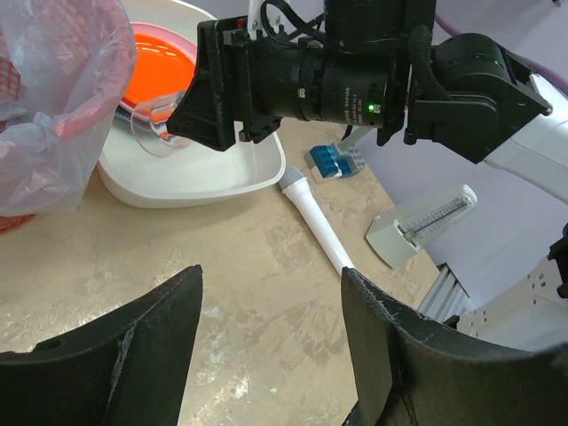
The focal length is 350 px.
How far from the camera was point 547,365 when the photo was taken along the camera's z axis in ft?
0.123

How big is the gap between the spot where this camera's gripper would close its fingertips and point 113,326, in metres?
0.074

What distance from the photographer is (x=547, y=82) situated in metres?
0.251

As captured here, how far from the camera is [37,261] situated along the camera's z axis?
369mm

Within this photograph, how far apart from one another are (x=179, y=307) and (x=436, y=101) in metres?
0.199

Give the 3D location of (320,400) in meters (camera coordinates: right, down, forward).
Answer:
(0.045, 0.265, 0.493)

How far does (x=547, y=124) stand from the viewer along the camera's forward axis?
0.230 metres

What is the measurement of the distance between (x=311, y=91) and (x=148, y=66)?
1.243 feet

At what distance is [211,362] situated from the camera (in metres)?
0.429

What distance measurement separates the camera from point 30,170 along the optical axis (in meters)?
0.213

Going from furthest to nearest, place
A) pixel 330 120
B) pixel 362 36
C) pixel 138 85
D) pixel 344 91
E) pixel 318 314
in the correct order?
pixel 318 314 → pixel 138 85 → pixel 330 120 → pixel 344 91 → pixel 362 36

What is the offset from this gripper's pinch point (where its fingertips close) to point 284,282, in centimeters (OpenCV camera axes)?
(0.0, 8.1, 39.7)

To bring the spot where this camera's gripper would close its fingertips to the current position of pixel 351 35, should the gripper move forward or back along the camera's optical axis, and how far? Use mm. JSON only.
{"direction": "forward", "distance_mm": 73}

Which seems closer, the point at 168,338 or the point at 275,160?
the point at 168,338

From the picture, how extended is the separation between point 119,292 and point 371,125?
13.24 inches

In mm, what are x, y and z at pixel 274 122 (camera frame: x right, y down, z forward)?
(-14, -87, 324)

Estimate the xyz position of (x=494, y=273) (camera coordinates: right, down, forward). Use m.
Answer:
(0.461, 0.130, 0.771)

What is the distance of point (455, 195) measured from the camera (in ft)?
1.997

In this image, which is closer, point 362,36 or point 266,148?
point 362,36

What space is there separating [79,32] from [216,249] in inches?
11.90

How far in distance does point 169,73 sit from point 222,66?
332mm

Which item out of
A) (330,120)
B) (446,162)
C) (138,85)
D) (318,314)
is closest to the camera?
(330,120)

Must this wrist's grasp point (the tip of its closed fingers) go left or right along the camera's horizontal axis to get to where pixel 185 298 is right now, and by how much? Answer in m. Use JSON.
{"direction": "left", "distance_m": 0.029}

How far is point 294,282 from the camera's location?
0.557 meters

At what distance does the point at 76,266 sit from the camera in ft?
1.273

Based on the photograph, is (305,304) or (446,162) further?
(446,162)

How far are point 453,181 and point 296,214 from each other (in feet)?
1.226
